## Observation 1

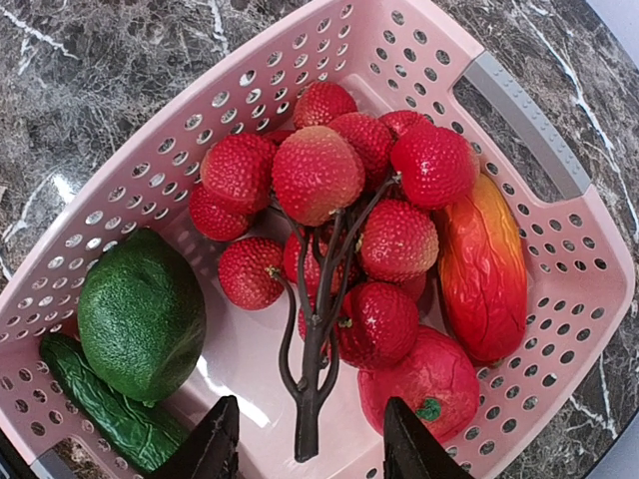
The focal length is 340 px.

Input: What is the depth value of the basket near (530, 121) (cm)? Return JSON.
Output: {"result_cm": 12.2}
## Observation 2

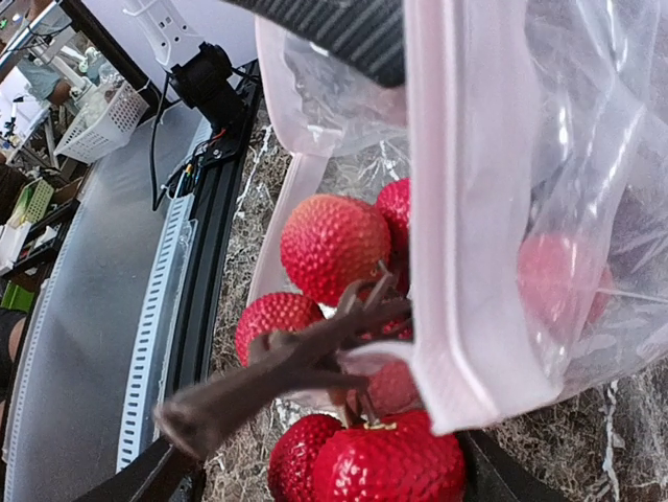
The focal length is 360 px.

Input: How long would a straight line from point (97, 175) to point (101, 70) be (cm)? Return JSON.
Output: {"result_cm": 40.4}
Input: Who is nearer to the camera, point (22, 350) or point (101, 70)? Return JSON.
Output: {"result": "point (22, 350)"}
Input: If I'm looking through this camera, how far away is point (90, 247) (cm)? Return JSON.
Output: {"result_cm": 56.0}
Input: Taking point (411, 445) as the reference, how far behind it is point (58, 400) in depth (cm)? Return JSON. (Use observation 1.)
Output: {"result_cm": 7.8}
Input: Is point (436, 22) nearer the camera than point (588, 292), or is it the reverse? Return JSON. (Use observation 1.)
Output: {"result": "point (436, 22)"}
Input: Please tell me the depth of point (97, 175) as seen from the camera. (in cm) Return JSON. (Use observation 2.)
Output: {"result_cm": 72.8}
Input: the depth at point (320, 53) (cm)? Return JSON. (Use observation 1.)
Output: {"result_cm": 15.5}
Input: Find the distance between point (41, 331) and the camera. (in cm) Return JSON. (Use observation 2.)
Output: {"result_cm": 51.8}
